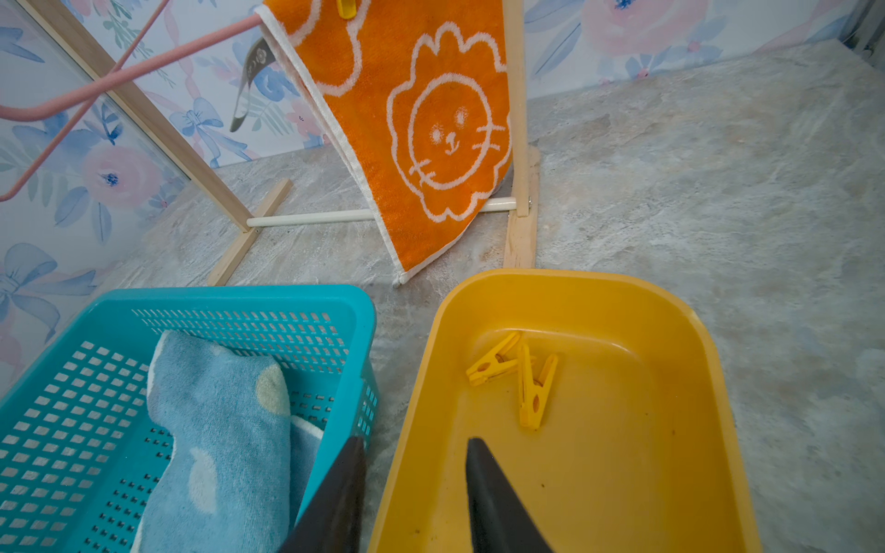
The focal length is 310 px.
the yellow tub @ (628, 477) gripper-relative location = Right: 5.1 in, then down: 4.2 in, then forward: 2.4 in.
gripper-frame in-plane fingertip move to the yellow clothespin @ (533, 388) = Right: 3.1 in, then down: 3.3 in.
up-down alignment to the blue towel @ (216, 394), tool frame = Down: 4.3 in.
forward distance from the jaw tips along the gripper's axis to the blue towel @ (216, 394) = 5.0 in.
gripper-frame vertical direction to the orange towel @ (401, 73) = Up.
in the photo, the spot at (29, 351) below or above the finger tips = Above.
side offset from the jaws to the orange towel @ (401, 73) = Left: 0.8 in.
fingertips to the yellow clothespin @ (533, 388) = 6.2 in.
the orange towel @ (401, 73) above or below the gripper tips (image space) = Above.
